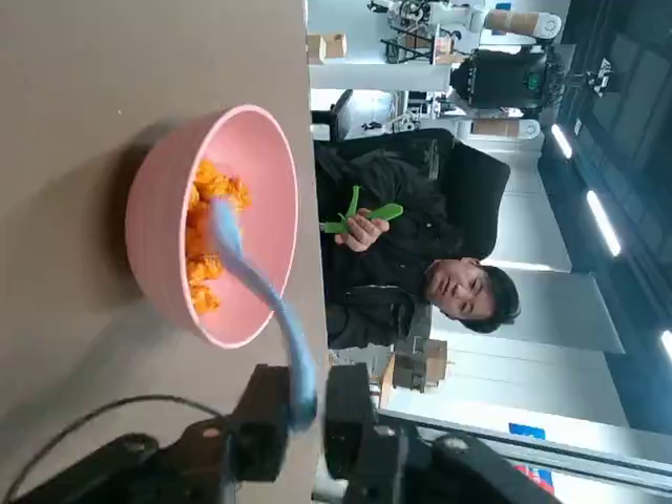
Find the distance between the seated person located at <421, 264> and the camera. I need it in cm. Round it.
Approximately 119 centimeters.
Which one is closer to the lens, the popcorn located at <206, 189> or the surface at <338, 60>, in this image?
The popcorn located at <206, 189>.
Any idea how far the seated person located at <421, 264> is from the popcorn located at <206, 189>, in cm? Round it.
Approximately 100 centimeters.
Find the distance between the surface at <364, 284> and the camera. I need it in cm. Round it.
Approximately 110 centimeters.
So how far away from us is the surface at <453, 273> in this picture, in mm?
Approximately 1202 millimeters.
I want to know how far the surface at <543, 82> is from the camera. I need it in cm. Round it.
Approximately 172 centimeters.
